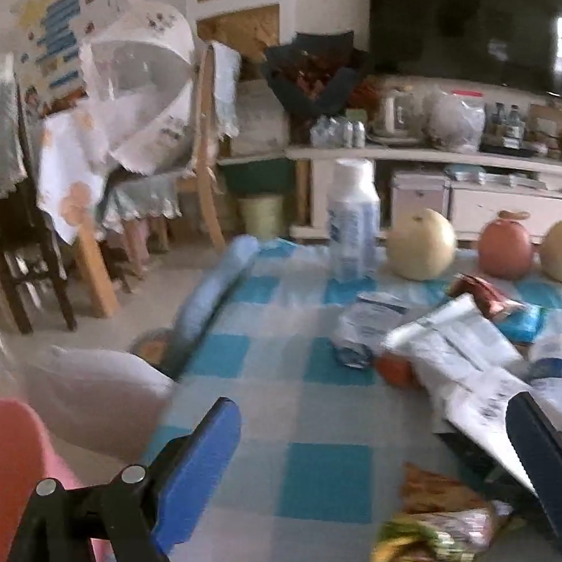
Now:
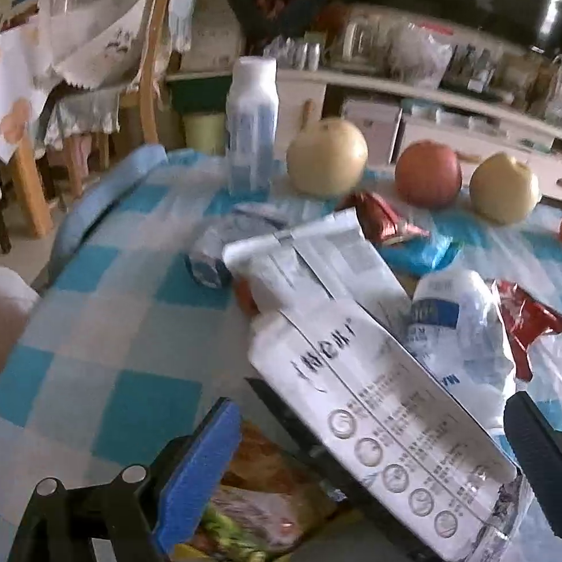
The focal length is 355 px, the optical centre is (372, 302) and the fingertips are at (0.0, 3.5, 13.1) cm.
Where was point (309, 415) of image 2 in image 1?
[493, 451]
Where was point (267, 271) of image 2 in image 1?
[426, 352]
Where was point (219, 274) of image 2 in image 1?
[364, 356]
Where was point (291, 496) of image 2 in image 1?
[484, 510]
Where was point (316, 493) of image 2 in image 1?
[493, 509]
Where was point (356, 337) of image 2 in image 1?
[510, 393]
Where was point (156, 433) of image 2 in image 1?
[339, 491]
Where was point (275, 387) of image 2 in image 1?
[469, 434]
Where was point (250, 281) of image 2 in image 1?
[415, 362]
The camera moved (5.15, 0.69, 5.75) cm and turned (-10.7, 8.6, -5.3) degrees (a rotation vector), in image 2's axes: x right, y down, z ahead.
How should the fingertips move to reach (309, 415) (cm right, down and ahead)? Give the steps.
Match in image 1: (493, 451)
Lens distortion: too large to triangulate
Depth ≈ 11.7 cm
Right of the camera ≈ -2.2 cm
Down from the camera ≈ 3.9 cm
Offset = (right, down, depth) - fingertips = (-2.2, 3.9, 11.7) - (0.0, 3.5, 13.1) = (-2.2, 0.4, -1.4) cm
Between the fingers? maybe
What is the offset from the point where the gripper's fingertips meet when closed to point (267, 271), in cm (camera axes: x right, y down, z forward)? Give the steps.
Match in image 1: (426, 352)
Lens distortion: small
Corrected for the turn = (426, 352) rotated by (10.7, -8.6, 5.3) degrees = (370, 287)
Shift in x = 370 - 267 = 103 px
Pixels from centre = 370 - 372 = -2 px
Depth = (focal length * move right - pixels from centre * move ahead) / shift = (355 * 5.15 - (-2) * 5.75) / 103 = (1828.25 - (-11.5)) / 103 = 1839.75 / 103 = 17.9 cm
Right of the camera ≈ -5.5 cm
Down from the camera ≈ -1.6 cm
Offset = (right, down, depth) - fingertips = (-5.5, -1.6, 17.9) - (0.0, 3.5, 13.1) = (-5.5, -5.1, 4.8) cm
Between the fingers? no
